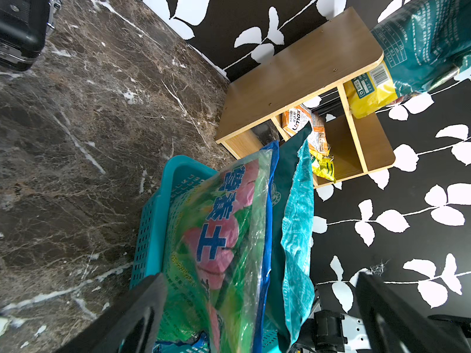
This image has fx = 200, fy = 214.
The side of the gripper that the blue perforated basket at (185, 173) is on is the left.
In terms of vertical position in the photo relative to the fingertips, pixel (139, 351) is further down.
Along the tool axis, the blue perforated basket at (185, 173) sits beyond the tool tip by 0.17 m.
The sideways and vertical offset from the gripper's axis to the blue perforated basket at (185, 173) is 0.10 m to the left and 0.03 m down.
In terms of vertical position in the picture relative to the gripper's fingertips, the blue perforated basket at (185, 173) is further up.
